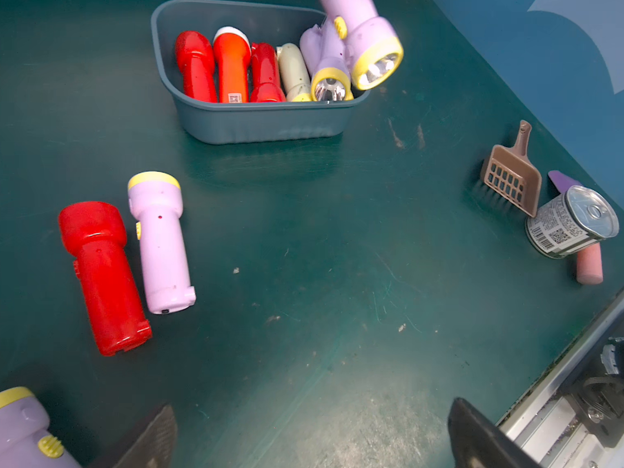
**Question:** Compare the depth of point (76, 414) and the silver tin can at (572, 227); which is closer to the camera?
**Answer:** point (76, 414)

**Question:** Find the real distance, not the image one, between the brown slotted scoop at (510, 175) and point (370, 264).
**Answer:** about 29.2 centimetres

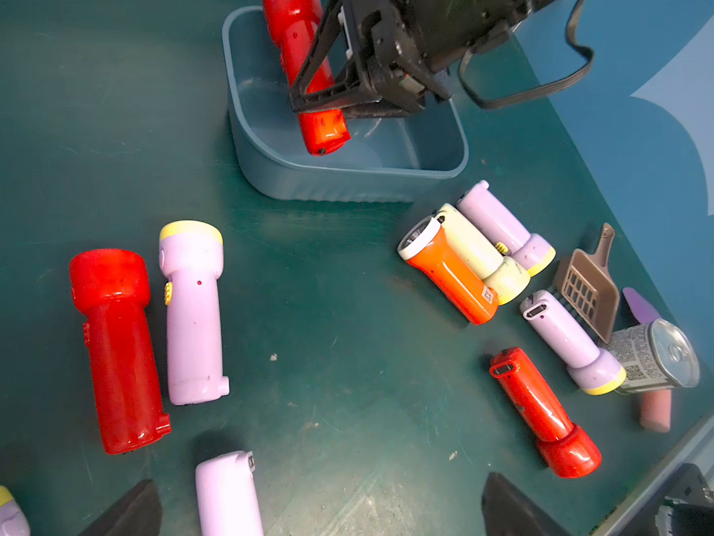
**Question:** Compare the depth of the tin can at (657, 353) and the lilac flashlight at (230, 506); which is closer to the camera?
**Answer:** the lilac flashlight

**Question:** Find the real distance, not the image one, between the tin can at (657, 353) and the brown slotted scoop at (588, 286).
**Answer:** about 10.7 centimetres

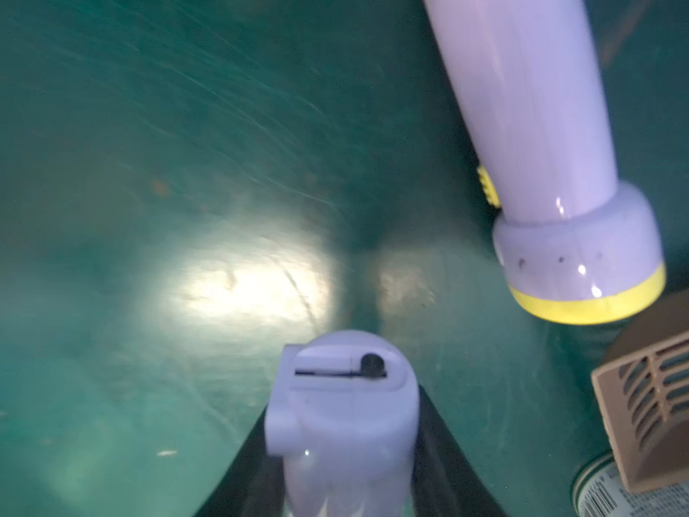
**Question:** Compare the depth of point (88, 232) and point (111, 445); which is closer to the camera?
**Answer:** point (88, 232)

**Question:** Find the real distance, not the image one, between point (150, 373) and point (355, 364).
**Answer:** about 13.9 centimetres

